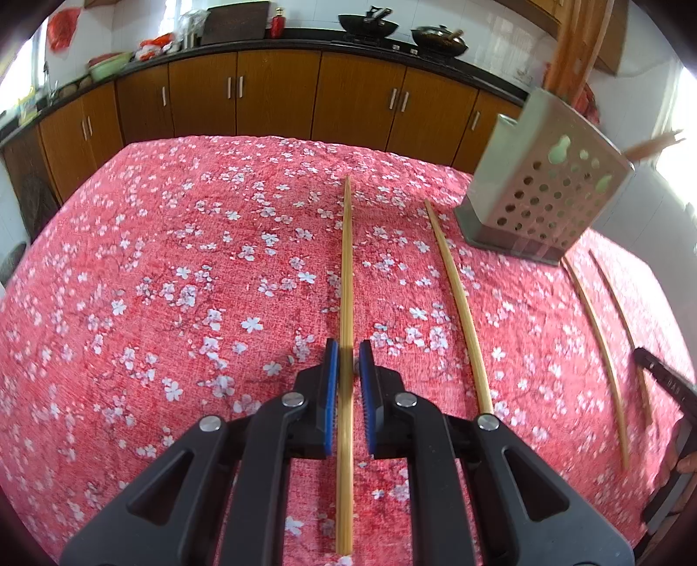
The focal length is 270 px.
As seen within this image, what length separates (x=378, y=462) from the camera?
0.099m

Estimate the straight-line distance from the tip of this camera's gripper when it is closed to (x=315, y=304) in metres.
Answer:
0.033

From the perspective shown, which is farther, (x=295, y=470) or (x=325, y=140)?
(x=325, y=140)

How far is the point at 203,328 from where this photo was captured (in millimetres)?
123

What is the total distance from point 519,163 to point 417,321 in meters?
0.132

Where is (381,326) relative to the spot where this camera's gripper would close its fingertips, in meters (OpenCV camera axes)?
(0.019, -0.012, 0.013)

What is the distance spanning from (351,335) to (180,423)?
96 millimetres

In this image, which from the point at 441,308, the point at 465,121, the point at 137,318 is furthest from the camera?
the point at 465,121

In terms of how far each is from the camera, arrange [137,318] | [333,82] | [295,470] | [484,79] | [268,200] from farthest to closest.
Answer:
[484,79], [333,82], [268,200], [137,318], [295,470]

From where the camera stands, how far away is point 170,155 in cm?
23.0

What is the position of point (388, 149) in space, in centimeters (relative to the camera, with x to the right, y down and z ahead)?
(20.4, -68.1, 121.6)

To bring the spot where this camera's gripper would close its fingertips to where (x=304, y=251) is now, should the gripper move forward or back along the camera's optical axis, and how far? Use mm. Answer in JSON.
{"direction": "forward", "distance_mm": 38}

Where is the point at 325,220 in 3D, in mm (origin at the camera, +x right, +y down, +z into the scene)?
(-16, -46, 192)

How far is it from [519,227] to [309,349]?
19.3 cm

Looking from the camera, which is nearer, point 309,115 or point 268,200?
point 268,200

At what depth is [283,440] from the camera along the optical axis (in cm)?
6.1

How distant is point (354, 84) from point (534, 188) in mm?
1138

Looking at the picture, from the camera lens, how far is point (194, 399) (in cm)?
10.1

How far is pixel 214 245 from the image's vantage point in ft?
0.525

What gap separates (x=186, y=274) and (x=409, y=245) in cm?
15.3

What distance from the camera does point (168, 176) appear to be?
20.4cm

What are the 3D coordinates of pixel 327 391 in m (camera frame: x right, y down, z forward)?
(-0.007, 0.035, 0.083)

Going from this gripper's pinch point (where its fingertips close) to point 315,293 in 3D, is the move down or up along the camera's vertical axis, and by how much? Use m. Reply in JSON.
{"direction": "up", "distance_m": 0.030}

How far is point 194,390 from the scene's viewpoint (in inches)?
4.06

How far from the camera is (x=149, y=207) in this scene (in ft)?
0.572

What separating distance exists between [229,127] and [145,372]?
1346 mm
